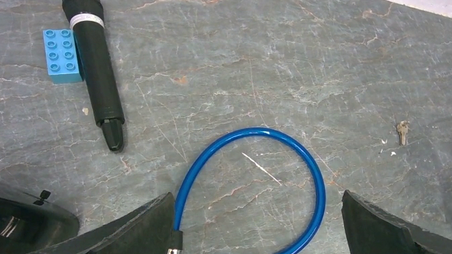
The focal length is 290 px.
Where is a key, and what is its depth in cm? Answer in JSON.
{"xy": [401, 131], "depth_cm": 49.4}
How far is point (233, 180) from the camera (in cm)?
38.0
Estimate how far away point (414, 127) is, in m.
0.512
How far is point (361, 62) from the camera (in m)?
0.524
